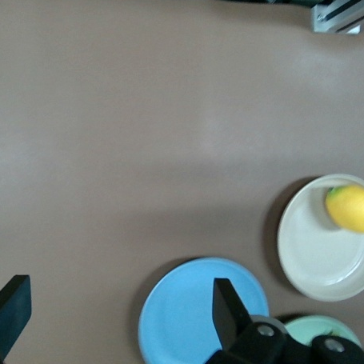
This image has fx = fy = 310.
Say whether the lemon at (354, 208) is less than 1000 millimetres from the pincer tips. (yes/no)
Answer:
Yes
